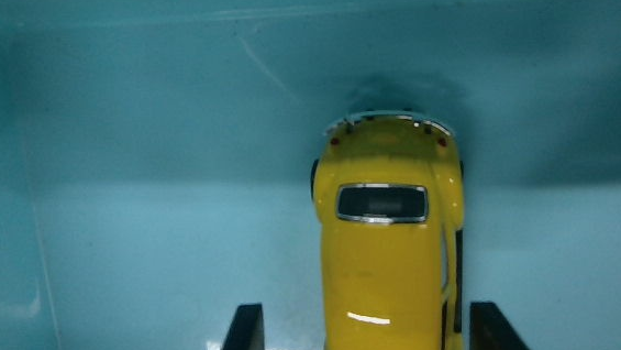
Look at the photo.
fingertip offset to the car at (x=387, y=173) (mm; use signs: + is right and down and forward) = +5, -52, -13
